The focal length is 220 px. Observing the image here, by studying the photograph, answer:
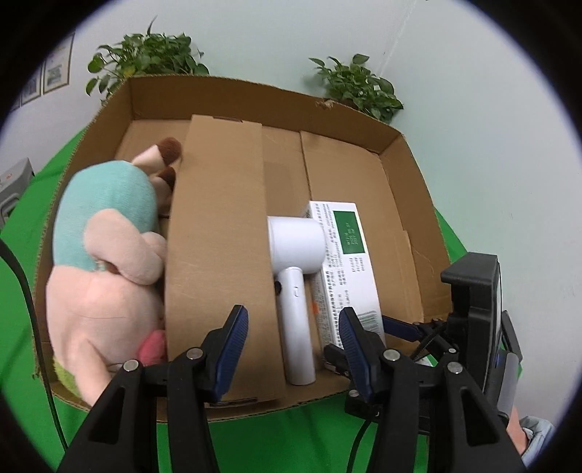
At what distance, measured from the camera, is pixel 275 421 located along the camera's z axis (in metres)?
0.160

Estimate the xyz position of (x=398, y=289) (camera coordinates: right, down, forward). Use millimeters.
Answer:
(148, 56, 278)

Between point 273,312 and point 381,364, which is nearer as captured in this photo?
point 381,364

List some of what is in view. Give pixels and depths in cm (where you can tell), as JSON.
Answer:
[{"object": "white hair dryer", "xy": [295, 276], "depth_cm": 18.9}, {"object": "plain brown carton", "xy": [217, 237], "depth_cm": 15.0}, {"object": "shallow cardboard tray", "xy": [411, 203], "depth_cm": 31.2}, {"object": "black cable", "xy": [25, 290]}]

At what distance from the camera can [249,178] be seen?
180 mm

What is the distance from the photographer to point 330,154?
31.9 cm

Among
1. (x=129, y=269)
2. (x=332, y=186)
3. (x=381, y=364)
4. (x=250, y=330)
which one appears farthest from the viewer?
(x=332, y=186)

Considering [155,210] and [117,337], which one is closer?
[117,337]

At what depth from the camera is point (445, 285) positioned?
0.826ft

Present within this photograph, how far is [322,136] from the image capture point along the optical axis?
0.326m

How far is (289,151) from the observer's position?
0.957ft

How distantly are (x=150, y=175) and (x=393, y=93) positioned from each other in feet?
3.415

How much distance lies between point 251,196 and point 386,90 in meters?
0.972

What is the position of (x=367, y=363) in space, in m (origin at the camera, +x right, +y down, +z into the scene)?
(0.028, 0.042, 0.071)

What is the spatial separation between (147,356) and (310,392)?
0.121 metres

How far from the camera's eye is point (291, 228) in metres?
0.189

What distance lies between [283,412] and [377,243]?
0.780 feet

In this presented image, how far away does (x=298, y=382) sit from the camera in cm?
16.3
